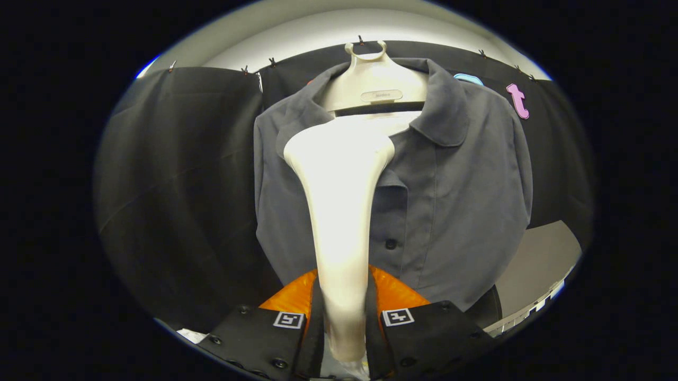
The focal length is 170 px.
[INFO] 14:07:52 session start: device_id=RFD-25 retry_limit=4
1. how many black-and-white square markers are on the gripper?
There are two, one on each side of the gripper.
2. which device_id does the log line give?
RFD-25
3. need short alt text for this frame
Fisheye view of a gripper holding a white tool in front of a grey shirt on a hanger.
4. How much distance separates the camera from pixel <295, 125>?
20.2 cm.
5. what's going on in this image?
A gripper with orange parts holds a smooth white object up to a grey collared shirt hanging in front of black cloth.
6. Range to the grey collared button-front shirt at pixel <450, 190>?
17.9 cm.
